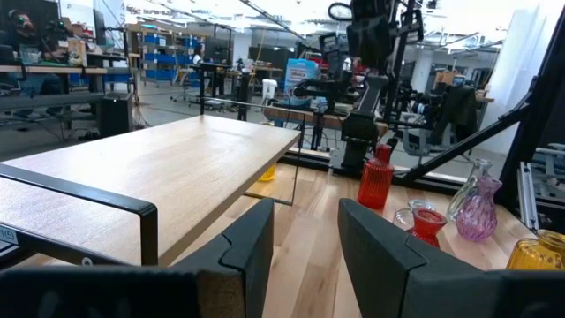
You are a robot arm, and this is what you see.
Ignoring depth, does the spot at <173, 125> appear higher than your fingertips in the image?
Yes.
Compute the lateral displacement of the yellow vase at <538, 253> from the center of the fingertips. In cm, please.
Looks like 29.2 centimeters right.
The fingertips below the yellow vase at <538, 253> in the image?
No.
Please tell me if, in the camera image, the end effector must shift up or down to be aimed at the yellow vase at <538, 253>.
Nudge it down.
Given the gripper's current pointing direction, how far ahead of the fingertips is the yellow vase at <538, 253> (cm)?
Looks like 18.4 centimeters.
